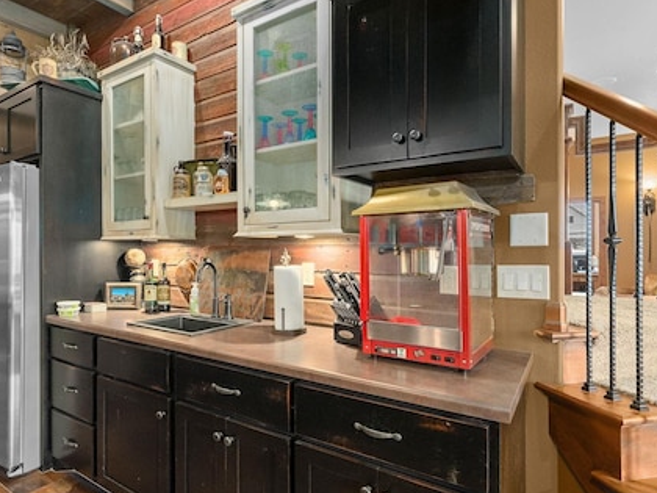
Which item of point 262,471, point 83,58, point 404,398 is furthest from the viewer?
point 83,58

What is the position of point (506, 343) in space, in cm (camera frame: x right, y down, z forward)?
(71, 39, 174)

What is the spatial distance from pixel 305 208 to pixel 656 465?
5.00 feet

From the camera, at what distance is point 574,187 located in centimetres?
679

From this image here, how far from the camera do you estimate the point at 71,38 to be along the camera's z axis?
326cm

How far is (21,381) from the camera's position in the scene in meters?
2.19

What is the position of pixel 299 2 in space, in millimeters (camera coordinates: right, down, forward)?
(-144, -1135, 1932)

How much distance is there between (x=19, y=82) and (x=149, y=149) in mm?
1480

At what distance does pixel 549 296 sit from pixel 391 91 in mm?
991

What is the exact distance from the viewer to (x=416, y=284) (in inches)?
60.6

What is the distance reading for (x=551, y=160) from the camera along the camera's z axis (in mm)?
1689

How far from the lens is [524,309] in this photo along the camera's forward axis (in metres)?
1.72

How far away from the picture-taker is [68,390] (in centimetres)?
218

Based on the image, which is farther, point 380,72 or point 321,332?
point 321,332

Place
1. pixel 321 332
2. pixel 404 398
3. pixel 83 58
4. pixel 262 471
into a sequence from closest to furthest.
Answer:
pixel 404 398 → pixel 262 471 → pixel 321 332 → pixel 83 58

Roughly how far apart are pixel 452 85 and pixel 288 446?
4.46ft

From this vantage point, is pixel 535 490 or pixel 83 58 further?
pixel 83 58

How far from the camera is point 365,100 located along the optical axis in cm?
161

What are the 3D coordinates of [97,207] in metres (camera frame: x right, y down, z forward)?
(-1.56, -0.26, 2.64)

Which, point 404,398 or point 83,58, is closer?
point 404,398

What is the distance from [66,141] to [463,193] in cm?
239

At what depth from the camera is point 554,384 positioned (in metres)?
1.66

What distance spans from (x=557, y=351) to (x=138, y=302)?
7.88ft
